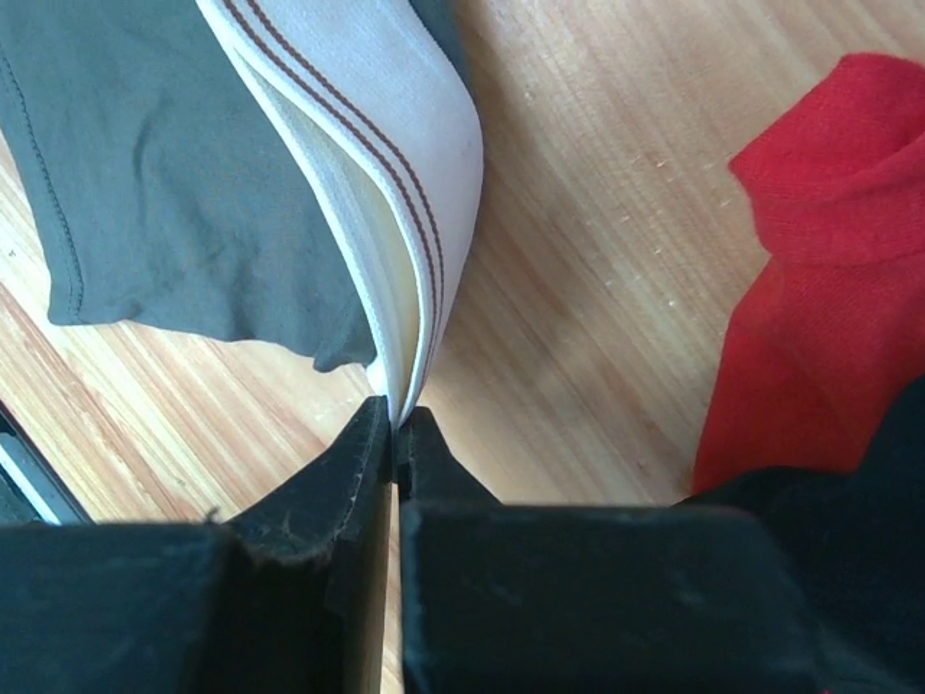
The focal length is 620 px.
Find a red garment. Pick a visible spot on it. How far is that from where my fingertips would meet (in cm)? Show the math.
Where the fingertips would meet: pixel (398, 418), depth ≈ 14.9 cm
Red garment: pixel (891, 177), depth ≈ 7.6 cm
Forward = object depth - fingertip depth = 7.6 - 14.9 = -7.3 cm
Right of the fingertips ≈ 6.4 cm
Down from the fingertips ≈ -3.8 cm
Distance = √(forward² + right² + down²) = √((-7.3)² + 6.4² + (-3.8)²) = 10.4 cm
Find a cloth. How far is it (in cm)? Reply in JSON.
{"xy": [341, 64], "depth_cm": 10.6}
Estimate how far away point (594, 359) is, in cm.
14.2
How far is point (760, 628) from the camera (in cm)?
3.0
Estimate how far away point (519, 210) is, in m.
0.14
